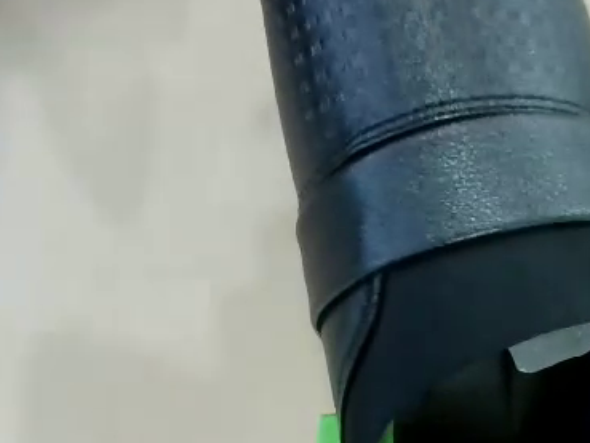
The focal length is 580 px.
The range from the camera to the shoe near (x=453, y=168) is 4 in.
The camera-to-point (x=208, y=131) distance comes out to 14 in.
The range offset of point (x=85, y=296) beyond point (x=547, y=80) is 10 in.
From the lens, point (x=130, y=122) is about 13 in away.
